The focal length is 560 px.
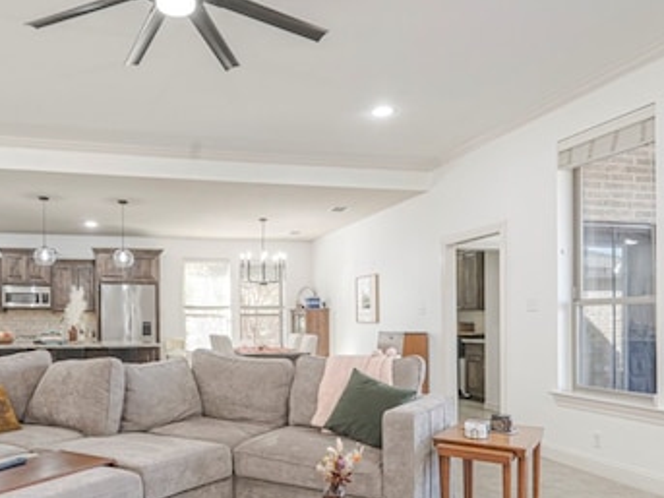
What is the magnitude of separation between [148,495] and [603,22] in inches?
147

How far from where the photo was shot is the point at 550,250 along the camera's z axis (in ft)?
16.2

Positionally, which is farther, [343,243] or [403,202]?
[343,243]

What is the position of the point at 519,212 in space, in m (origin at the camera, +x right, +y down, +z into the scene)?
(1.62, -0.30, 5.34)

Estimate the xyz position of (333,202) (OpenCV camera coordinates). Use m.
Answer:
(-0.02, -0.56, 7.21)

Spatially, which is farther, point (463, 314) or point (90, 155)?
point (463, 314)

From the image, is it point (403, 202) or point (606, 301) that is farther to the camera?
point (403, 202)

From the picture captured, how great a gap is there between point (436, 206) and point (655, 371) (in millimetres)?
3014

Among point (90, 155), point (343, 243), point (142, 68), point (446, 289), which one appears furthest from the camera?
point (343, 243)

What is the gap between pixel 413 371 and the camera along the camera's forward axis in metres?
3.35

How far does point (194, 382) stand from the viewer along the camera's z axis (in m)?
3.77

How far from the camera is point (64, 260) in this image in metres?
8.87

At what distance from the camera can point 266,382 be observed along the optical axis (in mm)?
3651

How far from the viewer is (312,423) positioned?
11.0 ft

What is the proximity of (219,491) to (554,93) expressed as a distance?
3920mm

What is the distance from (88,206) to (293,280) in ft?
14.4

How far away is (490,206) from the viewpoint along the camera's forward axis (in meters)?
5.74

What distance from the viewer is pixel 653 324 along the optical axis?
13.8 ft

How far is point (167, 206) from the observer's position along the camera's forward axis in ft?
23.3

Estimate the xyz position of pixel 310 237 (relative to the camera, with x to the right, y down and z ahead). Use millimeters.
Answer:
(-443, -180, 10219)

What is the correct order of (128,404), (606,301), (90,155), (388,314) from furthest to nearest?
(388,314)
(90,155)
(606,301)
(128,404)

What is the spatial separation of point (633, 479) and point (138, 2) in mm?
4424

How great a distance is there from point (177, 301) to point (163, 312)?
334mm
